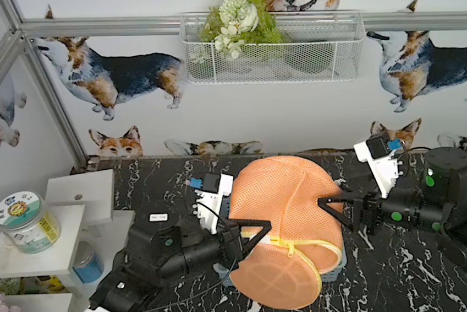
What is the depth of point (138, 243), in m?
0.518
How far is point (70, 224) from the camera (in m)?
0.806
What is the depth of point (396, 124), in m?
1.211
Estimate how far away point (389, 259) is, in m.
1.014
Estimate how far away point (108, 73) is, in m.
1.055
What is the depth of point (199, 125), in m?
1.215
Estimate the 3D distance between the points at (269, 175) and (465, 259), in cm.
29.6
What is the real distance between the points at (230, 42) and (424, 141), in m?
0.735
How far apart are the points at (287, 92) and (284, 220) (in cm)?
54.3
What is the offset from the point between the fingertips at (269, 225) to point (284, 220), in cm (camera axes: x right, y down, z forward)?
2.5, -0.8, 0.1
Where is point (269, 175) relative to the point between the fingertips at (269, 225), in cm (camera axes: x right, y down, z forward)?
0.0, -8.0, -3.3
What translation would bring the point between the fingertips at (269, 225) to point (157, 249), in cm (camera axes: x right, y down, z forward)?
-14.8, 2.0, -14.2
